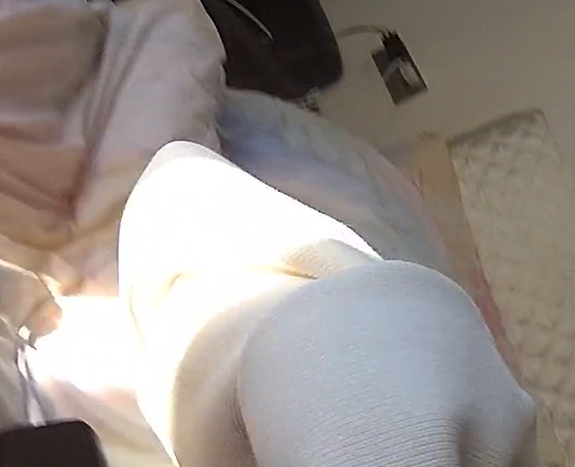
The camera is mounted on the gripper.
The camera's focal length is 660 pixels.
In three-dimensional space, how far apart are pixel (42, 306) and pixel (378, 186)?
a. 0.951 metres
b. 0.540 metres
b
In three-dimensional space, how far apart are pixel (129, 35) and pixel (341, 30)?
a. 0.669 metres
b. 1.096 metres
b
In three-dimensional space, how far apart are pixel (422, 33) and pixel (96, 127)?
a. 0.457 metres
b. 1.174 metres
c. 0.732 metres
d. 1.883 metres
b
